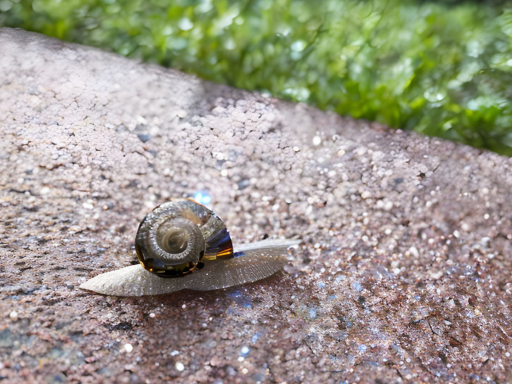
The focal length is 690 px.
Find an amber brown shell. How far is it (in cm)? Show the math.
Position in the image: (181, 238)
Edge pixels: (136, 246), (228, 232)
Apparent span = sqrt((228 - 136)^2 + (246 - 232)^2) = 93 px
Physical span: about 2.1 cm
Distance = focal length * physical span / apparent span = 690 * 2.1 / 93 = 15.6 cm
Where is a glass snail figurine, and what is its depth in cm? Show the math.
Position in the image: (190, 256)
Edge pixels: (79, 287), (297, 242)
Apparent span = sqrt((297 - 79)^2 + (287 - 242)^2) = 223 px
Physical span: about 5.0 cm
Distance = focal length * physical span / apparent span = 690 * 5.0 / 223 = 15.5 cm
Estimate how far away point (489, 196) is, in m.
0.190
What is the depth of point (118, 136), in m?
0.195
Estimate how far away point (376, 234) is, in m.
0.180
